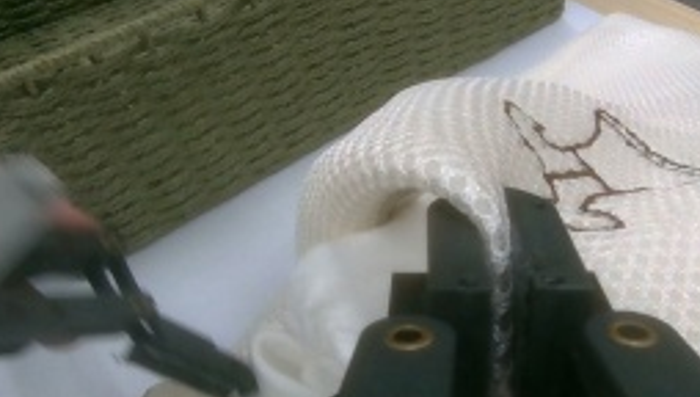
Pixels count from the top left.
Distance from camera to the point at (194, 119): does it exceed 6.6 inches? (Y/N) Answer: Y
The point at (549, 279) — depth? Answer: 3.0 inches
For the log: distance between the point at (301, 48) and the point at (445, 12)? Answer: 3.9 inches
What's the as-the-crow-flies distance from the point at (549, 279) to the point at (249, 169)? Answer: 11.0 inches
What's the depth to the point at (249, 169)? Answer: 13.5 inches
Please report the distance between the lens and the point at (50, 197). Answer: 5.3 inches
